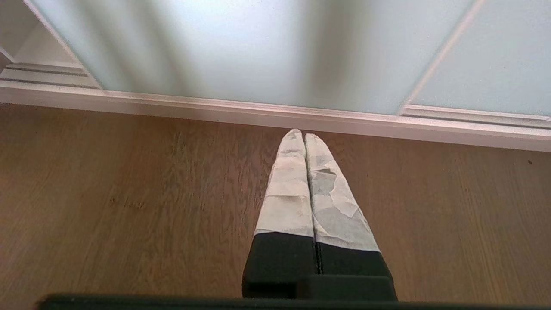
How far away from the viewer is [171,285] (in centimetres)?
61.8

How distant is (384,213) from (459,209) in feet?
0.67

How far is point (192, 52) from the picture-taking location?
23.74 inches

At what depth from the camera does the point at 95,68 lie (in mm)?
678

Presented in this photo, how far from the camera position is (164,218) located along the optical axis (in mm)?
679

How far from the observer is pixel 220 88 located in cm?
70.5

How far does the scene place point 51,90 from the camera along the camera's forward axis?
75.3 cm

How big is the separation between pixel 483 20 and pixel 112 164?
869mm

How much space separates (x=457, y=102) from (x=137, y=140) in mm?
824

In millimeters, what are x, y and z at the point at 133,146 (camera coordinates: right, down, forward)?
(-395, -29, 759)

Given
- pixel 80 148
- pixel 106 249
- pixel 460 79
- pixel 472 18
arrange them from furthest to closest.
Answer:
pixel 80 148
pixel 106 249
pixel 460 79
pixel 472 18

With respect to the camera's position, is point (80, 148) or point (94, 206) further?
point (80, 148)

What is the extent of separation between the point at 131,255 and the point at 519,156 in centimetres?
107.3

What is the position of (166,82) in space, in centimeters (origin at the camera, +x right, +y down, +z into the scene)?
(-28.3, -18.9, 71.0)

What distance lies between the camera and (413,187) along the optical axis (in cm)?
74.3

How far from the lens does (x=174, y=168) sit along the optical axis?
28.98 inches

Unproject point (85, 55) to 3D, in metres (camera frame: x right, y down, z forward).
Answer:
(-0.446, -0.235, 0.641)

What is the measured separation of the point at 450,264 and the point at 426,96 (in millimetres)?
404

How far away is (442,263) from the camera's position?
0.66 m

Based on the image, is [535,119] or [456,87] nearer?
[456,87]

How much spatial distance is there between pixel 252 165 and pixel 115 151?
37.3 cm

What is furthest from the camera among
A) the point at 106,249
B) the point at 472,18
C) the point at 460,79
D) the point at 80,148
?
the point at 80,148

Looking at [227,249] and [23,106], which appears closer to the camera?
[227,249]
